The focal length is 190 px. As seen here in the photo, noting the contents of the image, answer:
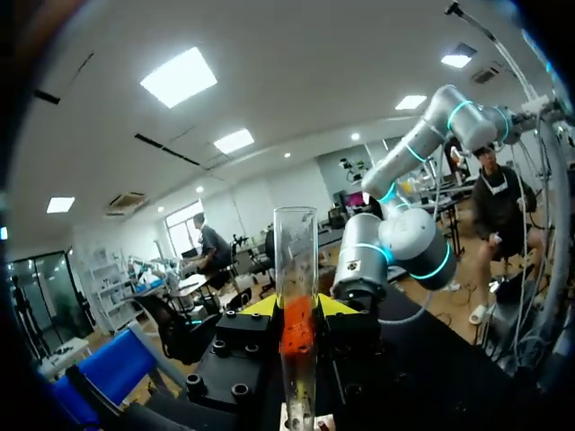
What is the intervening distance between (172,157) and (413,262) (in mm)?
3284

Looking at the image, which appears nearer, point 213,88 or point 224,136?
point 213,88

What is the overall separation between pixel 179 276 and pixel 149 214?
115.08 inches

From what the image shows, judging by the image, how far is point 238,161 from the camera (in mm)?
3672

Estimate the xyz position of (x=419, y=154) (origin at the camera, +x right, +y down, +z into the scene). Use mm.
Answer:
(365, -210, 459)

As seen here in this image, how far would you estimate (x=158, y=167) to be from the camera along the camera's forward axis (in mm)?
2468

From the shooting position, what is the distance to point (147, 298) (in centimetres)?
86.5

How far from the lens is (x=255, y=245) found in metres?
4.05

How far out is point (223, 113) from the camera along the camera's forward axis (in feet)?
6.63

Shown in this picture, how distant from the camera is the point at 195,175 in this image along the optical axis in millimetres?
3605

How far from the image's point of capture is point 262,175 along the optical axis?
5052 mm

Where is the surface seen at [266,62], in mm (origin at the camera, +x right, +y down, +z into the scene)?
(-309, -1644, 1385)

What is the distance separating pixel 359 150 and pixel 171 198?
5.37 m

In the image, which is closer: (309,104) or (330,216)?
(309,104)

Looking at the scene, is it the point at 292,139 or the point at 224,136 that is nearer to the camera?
the point at 224,136

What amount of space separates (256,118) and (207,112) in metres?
0.82

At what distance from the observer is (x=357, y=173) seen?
7.415ft

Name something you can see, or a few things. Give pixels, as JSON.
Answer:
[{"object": "test tube", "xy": [296, 251]}]
